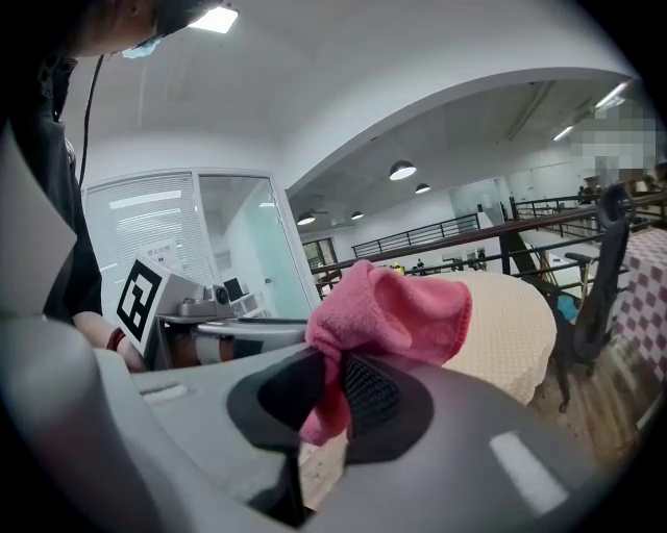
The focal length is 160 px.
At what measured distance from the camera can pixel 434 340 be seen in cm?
8.7

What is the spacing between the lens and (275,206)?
1.94 m

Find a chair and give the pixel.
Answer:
(593,290)

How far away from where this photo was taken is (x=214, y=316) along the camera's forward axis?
128 mm

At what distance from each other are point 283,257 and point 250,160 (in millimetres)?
1382

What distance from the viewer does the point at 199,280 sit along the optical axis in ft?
3.76

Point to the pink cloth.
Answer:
(391, 311)

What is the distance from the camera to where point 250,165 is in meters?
1.67

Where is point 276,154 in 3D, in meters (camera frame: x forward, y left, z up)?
(1.965, 0.886, 1.651)

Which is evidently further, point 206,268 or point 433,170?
point 433,170

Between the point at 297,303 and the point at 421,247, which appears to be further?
the point at 297,303

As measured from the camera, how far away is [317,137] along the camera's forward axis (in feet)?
5.19

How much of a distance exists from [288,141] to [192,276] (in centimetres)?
213.9

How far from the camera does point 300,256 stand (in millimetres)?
2043

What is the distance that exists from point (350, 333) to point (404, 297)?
38 mm

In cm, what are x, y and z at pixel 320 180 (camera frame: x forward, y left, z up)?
(475.3, 52.4, 278.5)

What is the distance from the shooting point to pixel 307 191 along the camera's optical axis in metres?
5.07

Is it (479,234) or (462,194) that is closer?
(479,234)

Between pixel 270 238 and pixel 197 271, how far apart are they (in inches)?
46.96
